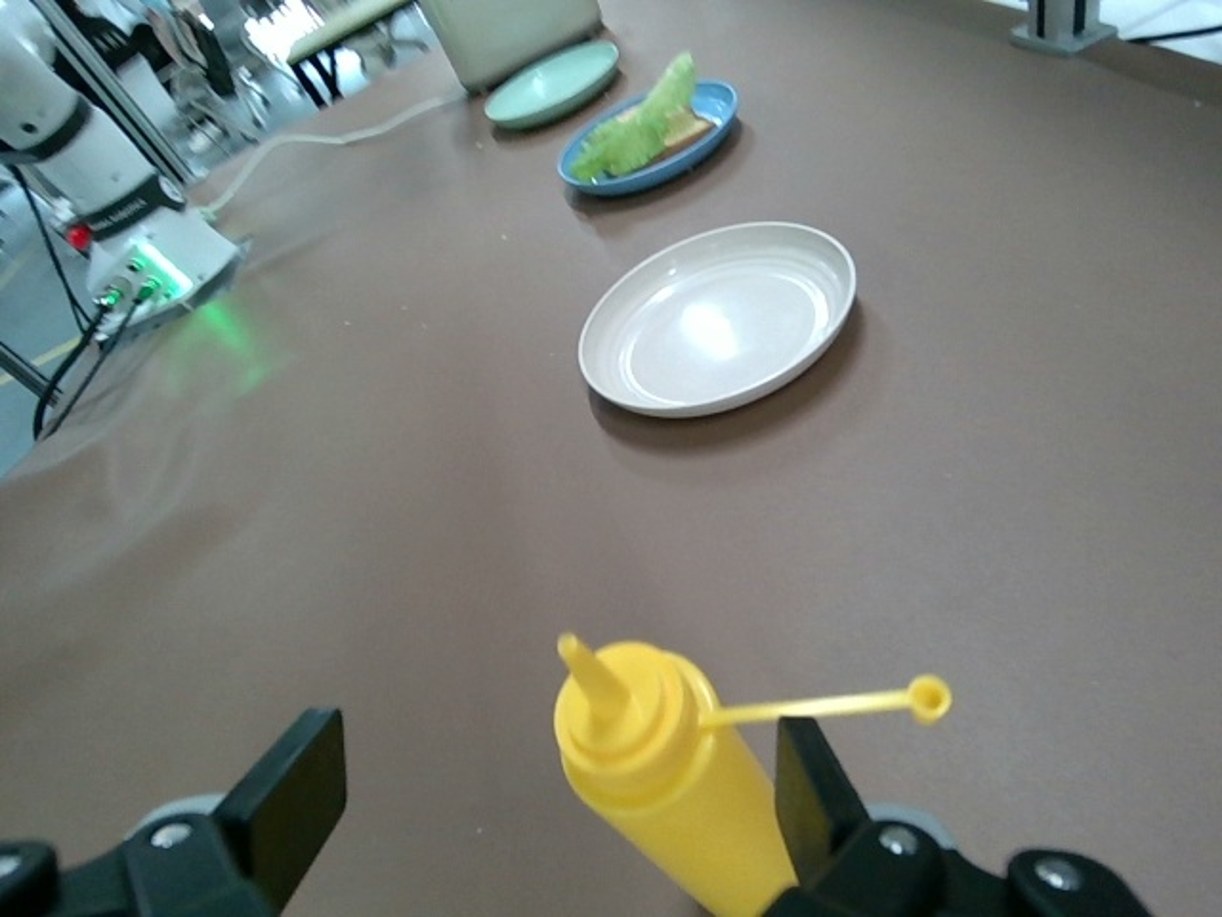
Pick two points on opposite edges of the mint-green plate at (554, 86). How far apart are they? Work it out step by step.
Real span ≈ 19.1 cm
Edge pixels: (490, 119), (617, 56)
Span in the image = sqrt((617 - 490)^2 + (119 - 56)^2) = 142 px
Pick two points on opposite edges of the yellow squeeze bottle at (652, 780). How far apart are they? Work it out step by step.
Real span ≈ 4.2 cm
Edge pixels: (599, 813), (734, 730)
Span in the image = sqrt((734 - 599)^2 + (813 - 730)^2) = 158 px
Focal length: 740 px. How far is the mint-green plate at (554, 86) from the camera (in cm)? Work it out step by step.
Distance from the camera = focal length * real span / span in the image = 740 * 19.1 / 142 = 99.5 cm
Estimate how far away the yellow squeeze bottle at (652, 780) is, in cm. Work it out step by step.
Distance from the camera = focal length * real span / span in the image = 740 * 4.2 / 158 = 19.7 cm
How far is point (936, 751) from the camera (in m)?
0.30
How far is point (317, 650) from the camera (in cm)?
47.5
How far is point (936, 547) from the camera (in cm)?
36.1
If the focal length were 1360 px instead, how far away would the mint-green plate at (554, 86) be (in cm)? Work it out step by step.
Distance from the camera = focal length * real span / span in the image = 1360 * 19.1 / 142 = 182.9 cm
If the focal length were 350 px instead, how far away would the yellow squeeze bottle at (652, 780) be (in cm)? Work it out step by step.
Distance from the camera = focal length * real span / span in the image = 350 * 4.2 / 158 = 9.3 cm
